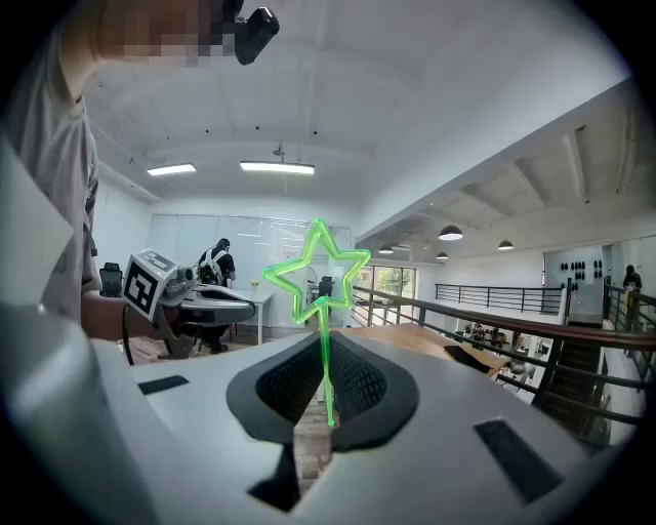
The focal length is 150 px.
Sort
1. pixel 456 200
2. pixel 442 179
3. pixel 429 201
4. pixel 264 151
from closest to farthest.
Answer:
pixel 442 179 → pixel 429 201 → pixel 264 151 → pixel 456 200

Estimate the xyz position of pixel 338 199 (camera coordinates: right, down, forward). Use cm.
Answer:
(24.1, -143.5, 356.7)

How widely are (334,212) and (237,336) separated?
3.25 metres

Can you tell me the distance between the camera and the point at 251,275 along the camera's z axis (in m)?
3.14

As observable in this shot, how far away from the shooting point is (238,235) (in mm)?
3167

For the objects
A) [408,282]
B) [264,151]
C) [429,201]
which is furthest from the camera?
[408,282]

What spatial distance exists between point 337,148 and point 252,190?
84.06 inches

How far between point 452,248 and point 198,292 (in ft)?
27.02

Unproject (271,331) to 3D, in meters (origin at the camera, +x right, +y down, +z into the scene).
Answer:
(-1.168, 1.472, 2.871)

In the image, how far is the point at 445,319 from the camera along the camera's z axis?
5.89m

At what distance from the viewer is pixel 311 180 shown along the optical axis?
3450 millimetres

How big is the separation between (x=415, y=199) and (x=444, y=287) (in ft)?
24.15

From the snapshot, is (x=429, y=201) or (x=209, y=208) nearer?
(x=429, y=201)

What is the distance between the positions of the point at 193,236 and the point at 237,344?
2745 millimetres

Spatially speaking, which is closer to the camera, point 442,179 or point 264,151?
point 442,179

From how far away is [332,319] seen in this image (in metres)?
4.09

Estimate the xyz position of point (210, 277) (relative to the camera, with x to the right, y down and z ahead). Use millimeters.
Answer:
(-1552, 239, 1744)

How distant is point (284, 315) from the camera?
317.2cm

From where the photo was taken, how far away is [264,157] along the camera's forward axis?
2.83 meters

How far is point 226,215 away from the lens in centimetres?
313.9

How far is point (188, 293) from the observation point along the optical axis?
7.86 inches

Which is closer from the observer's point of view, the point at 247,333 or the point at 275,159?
the point at 247,333

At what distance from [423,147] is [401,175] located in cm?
53.9
